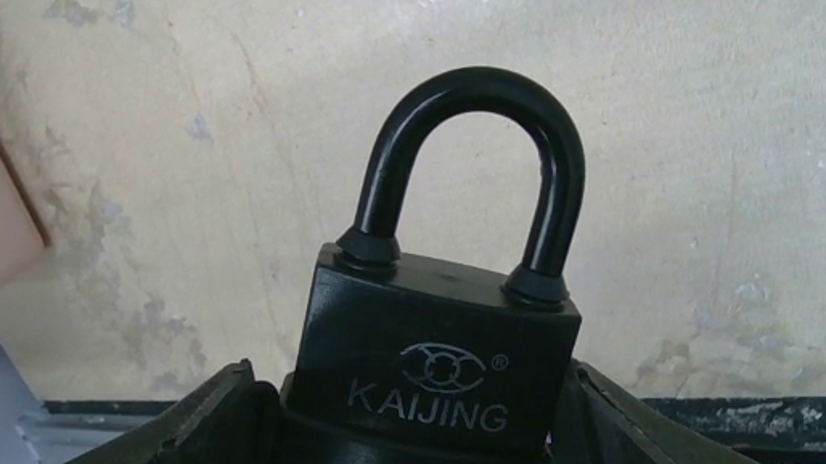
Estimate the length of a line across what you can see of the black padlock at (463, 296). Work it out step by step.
Actual span ≈ 5.0 cm
Opposite edges: (317, 261), (579, 325)
Apparent span = √((579 − 317)² + (325 − 261)²) = 270 px
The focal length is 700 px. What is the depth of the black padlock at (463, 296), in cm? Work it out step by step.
Depth = focal length × actual span ÷ apparent span = 700 × 5.0 ÷ 270 = 13.0 cm
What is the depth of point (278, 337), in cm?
42.5
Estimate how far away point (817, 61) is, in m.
0.233
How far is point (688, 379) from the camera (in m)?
0.313
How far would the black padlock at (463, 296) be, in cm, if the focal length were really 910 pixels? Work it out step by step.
Depth = focal length × actual span ÷ apparent span = 910 × 5.0 ÷ 270 = 16.9 cm
